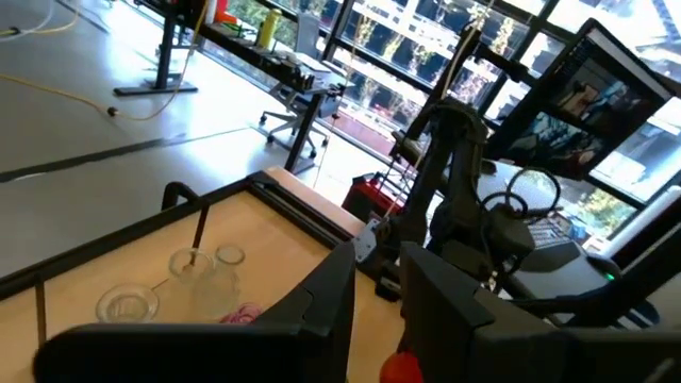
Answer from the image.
Question: Let me know the depth of the spot at [87, 246]. (Unit: metres) No need to be exact. Digits only.
Answer: 0.5

Question: Tell me if the spot at [188, 83] is nearer to the camera than 8m. Reply YES or NO.
Answer: YES

Question: Tell me the distance from the viewpoint to the spot at [420, 43]. (Unit: metres) No need to be exact. Digits only.
Answer: 3.2

Question: Estimate the real-world distance between the spot at [87, 246] and the spot at [273, 62]. (Unit: metres) No need to be exact. Digits only.
Answer: 1.8

Question: How much more distant from the viewpoint is the spot at [22, 28] than the spot at [75, 337] (metres)? No need to be exact. Digits only.
Answer: 2.8

Question: Estimate depth: the spot at [33, 279]. (Unit: metres) No need to be exact. Digits only.
Answer: 0.5

